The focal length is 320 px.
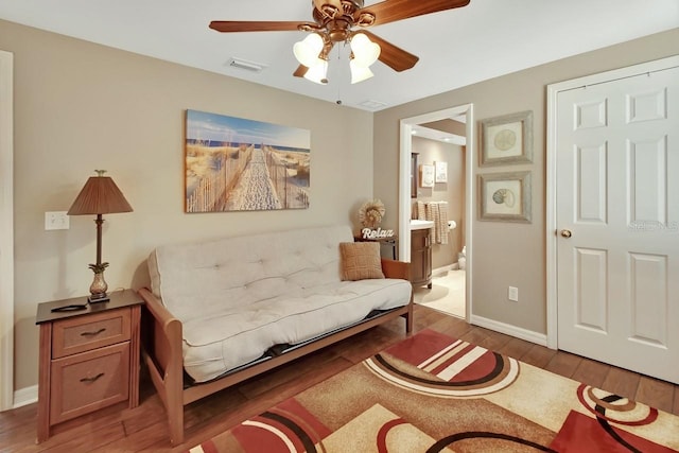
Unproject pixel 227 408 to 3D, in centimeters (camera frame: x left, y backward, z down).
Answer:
(67, -191, 109)

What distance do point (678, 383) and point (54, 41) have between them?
4599mm

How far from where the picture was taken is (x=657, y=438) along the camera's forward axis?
1.60 m

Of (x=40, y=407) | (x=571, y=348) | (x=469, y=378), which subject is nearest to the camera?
(x=40, y=407)

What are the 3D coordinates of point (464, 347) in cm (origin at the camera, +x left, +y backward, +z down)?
(-102, -262, 99)

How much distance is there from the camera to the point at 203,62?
2475 mm

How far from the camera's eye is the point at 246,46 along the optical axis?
2.25 meters

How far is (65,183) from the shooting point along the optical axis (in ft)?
6.78

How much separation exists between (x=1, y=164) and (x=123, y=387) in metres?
1.48

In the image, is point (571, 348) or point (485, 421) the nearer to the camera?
point (485, 421)

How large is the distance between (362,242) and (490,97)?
5.91ft

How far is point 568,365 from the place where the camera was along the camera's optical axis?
2.39 meters

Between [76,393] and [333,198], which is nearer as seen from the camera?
[76,393]

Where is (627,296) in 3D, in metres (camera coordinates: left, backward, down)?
(-2.07, -2.31, 0.50)

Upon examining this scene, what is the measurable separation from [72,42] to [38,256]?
1383mm

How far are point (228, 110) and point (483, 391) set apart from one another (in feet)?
9.28

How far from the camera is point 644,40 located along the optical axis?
2.18m

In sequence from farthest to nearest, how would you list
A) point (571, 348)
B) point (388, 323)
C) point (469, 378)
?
point (388, 323)
point (571, 348)
point (469, 378)

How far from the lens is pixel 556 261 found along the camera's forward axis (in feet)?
8.56

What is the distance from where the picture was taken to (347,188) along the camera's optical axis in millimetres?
3730

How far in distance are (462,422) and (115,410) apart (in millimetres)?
1997

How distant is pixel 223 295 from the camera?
7.72 ft
